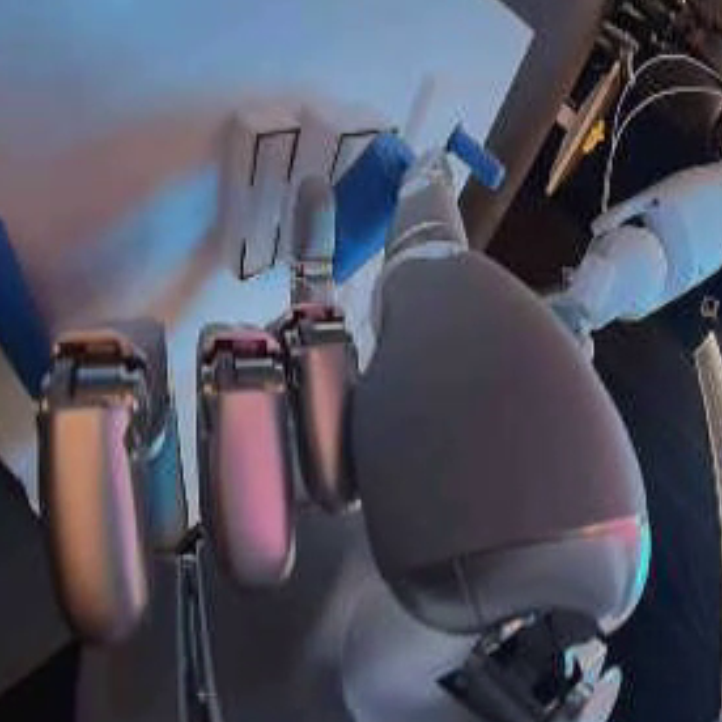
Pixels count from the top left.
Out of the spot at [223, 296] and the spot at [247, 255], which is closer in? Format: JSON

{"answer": "spot at [247, 255]"}

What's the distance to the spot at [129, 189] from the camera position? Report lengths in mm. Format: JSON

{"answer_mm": 89}

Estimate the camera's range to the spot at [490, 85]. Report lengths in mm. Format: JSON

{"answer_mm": 234}

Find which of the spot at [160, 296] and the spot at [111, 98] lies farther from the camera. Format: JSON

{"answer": "spot at [160, 296]"}

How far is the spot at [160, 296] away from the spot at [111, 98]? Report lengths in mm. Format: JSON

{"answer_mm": 69}

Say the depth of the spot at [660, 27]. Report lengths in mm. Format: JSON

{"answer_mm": 340}

